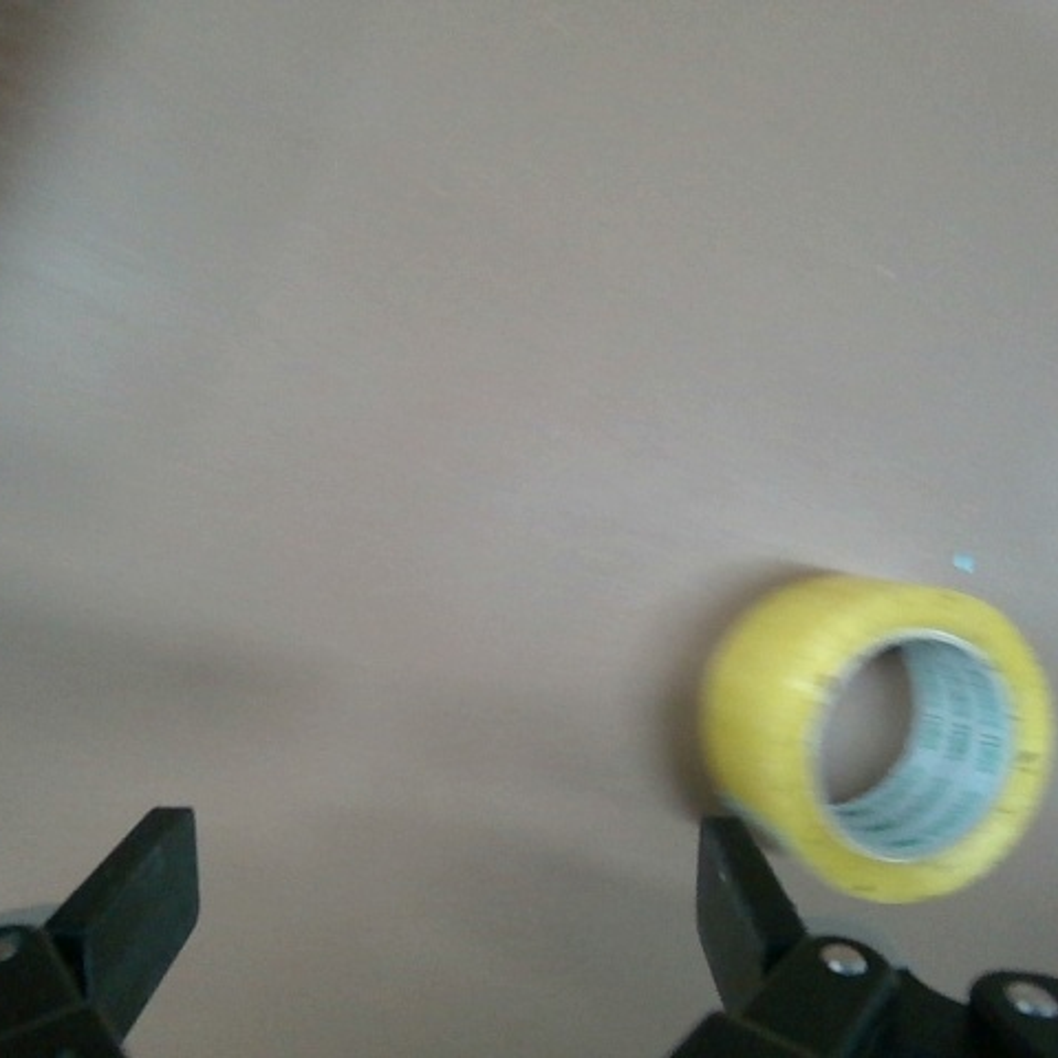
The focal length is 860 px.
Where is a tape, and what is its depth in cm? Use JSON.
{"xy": [953, 805], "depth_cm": 31.0}
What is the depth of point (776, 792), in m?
0.283
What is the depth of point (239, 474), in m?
0.288
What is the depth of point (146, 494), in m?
0.282
